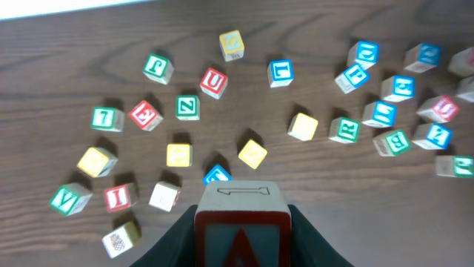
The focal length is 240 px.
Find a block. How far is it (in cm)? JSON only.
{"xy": [71, 197], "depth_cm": 31.6}
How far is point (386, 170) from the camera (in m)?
0.369
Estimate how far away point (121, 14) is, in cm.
37.8
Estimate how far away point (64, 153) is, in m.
0.352
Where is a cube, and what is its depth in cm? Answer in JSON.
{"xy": [422, 56], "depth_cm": 35.8}
